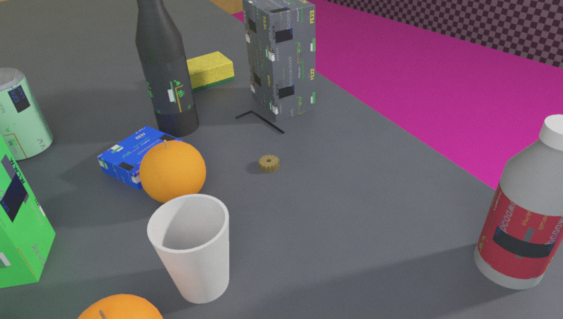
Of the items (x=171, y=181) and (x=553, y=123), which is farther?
(x=171, y=181)

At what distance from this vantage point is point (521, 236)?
34.4cm

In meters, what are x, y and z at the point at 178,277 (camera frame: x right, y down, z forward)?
(-0.088, 0.101, 0.355)

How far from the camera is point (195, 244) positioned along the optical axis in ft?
1.323

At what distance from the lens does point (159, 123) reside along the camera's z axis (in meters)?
0.599

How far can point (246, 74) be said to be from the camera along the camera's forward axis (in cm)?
75.9

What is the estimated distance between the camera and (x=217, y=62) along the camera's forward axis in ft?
2.373

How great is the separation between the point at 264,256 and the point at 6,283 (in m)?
0.252

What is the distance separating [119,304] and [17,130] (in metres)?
0.360

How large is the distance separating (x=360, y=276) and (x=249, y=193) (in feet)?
0.555

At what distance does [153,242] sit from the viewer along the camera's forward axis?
0.335 meters

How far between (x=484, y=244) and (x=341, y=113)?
30.9cm

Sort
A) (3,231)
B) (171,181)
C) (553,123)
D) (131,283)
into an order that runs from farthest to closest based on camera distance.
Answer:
(171,181), (131,283), (3,231), (553,123)

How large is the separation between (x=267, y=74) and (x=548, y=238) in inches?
15.58

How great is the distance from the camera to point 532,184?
1.047 ft

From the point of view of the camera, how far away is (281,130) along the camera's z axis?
60.0 cm

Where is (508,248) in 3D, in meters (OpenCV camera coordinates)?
(0.196, 0.077, 0.357)

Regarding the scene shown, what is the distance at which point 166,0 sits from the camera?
1156 mm

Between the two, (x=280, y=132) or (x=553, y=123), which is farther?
(x=280, y=132)

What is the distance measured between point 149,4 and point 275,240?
1.053 ft

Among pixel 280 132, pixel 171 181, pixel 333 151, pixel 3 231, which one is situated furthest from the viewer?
pixel 280 132

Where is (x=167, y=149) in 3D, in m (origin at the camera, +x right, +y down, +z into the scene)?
(-0.127, -0.011, 0.461)
